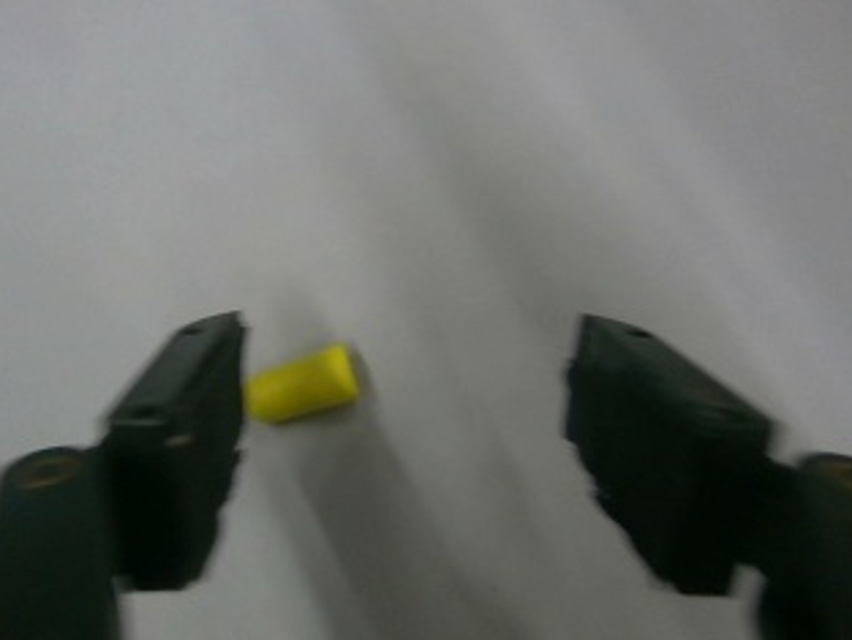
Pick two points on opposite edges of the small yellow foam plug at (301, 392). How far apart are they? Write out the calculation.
Actual size ~ 1.1 cm
Opposite edges: (293, 364), (307, 414)
Size in the image = sqrt((307 - 293)**2 + (414 - 364)**2) = 52 px
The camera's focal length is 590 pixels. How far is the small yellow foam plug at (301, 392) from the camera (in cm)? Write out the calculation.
Distance = focal length * actual size / size in the image = 590 * 1.1 / 52 = 12.5 cm
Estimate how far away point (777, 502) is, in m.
0.064
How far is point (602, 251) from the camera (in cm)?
13.8
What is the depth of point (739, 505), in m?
0.066
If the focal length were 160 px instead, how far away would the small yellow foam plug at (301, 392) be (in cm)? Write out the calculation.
Distance = focal length * actual size / size in the image = 160 * 1.1 / 52 = 3.4 cm
